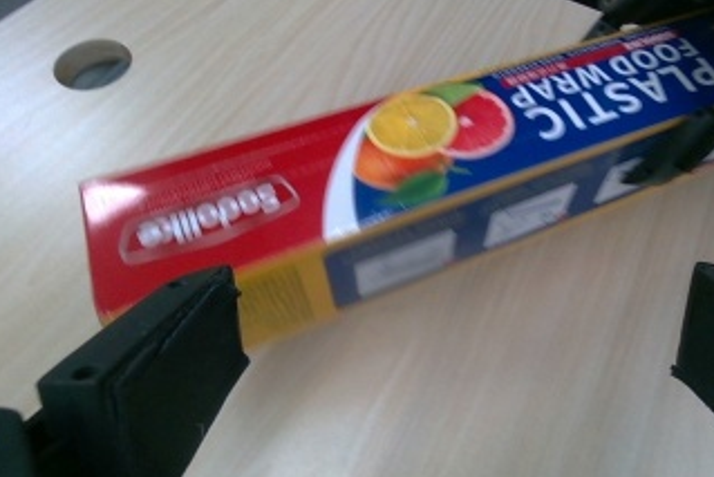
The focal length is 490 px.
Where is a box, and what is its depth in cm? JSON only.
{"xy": [348, 202], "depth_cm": 15.9}
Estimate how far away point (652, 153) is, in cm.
19.2
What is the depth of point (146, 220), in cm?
15.6
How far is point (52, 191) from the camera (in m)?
0.28
